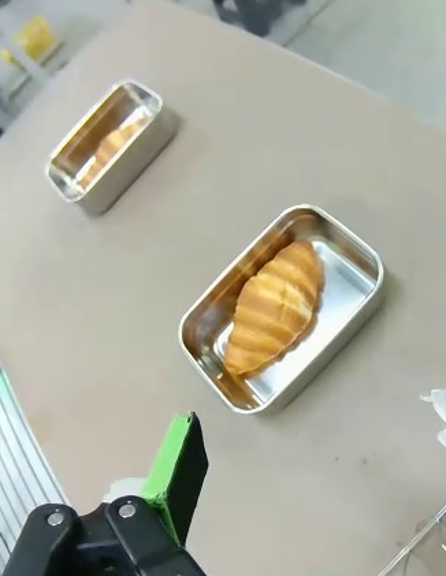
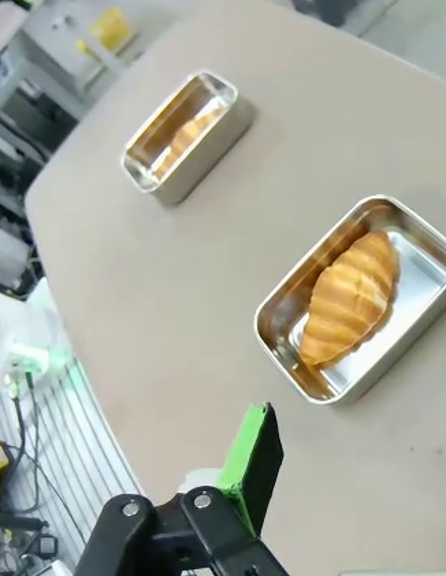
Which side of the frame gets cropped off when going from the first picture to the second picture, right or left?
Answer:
Right.
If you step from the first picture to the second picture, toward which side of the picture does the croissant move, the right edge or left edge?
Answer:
Right edge.
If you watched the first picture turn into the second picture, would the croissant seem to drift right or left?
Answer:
Right.
